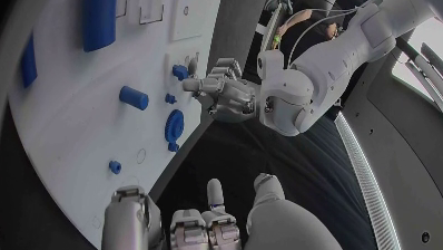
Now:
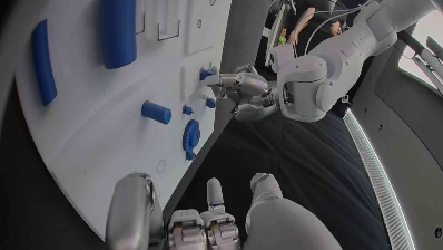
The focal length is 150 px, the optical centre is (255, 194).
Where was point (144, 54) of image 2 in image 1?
[124, 37]
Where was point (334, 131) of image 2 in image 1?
[325, 133]
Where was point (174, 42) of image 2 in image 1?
[157, 27]
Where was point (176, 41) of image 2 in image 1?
[159, 26]
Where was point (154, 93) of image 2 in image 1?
[134, 78]
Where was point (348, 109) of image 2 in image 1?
[340, 113]
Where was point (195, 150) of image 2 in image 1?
[178, 141]
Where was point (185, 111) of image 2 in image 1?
[168, 99]
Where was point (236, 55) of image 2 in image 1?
[227, 47]
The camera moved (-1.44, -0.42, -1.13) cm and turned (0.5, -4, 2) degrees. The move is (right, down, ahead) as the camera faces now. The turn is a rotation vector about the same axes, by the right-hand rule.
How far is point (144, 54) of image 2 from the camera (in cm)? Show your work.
Match in image 1: (124, 37)
Lens distortion: too large to triangulate
Estimated depth ≈ 10.9 cm
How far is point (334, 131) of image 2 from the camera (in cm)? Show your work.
Match in image 1: (325, 133)
Lens distortion: too large to triangulate
Estimated depth ≈ 202.2 cm
